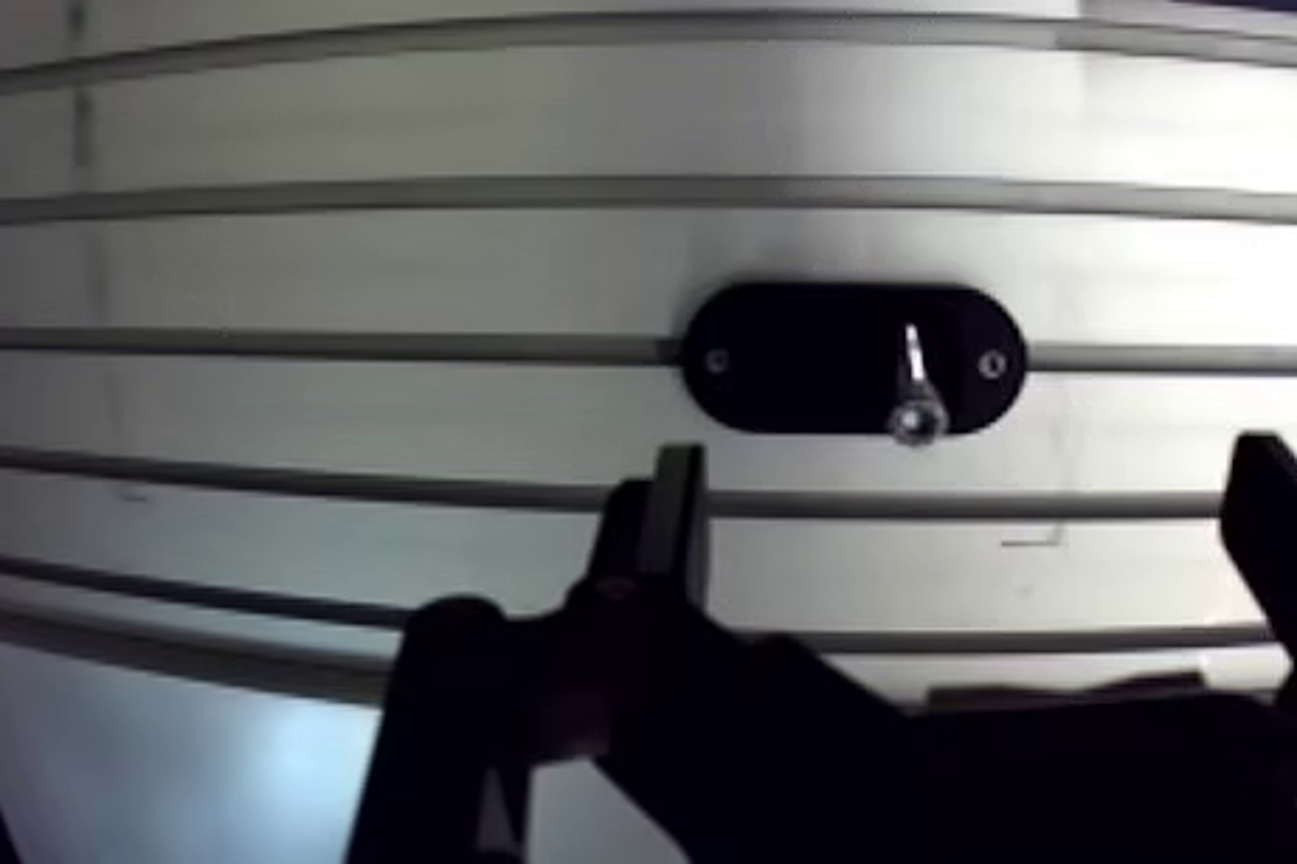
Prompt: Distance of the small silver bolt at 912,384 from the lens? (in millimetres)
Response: Close to 289 millimetres.

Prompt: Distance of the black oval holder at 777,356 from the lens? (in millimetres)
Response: Close to 321 millimetres.

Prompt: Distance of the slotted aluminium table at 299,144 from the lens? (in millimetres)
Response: Close to 326 millimetres.

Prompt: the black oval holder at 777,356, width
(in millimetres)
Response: roughly 45 millimetres

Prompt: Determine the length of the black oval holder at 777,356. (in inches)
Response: Around 4.2 inches, longest side.

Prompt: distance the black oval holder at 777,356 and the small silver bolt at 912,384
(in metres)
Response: It comes to 0.049 metres.

